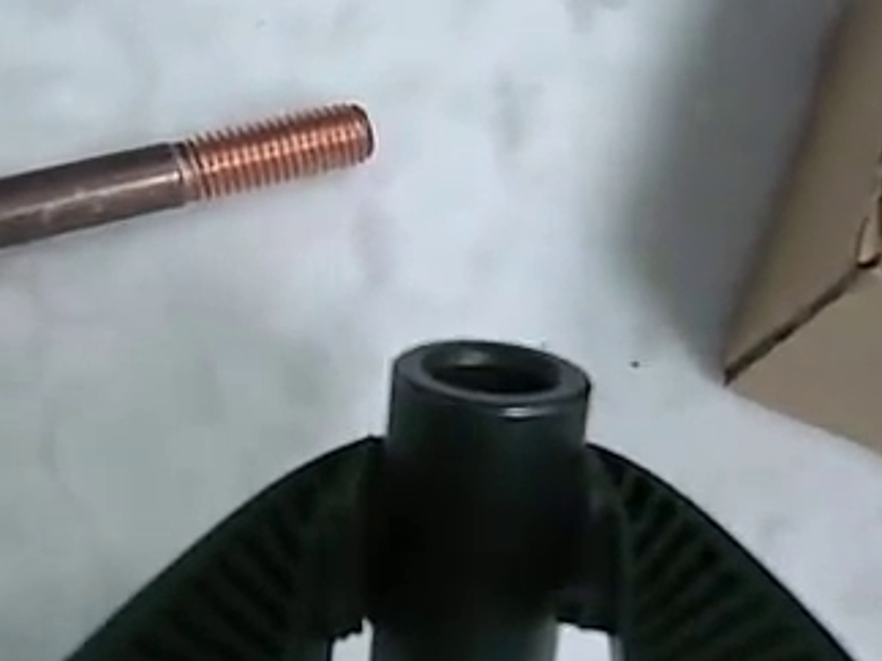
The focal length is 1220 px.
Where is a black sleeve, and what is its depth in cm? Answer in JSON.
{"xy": [480, 542], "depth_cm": 12.0}
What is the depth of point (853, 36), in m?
0.204
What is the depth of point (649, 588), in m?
0.110
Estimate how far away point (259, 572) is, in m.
0.112
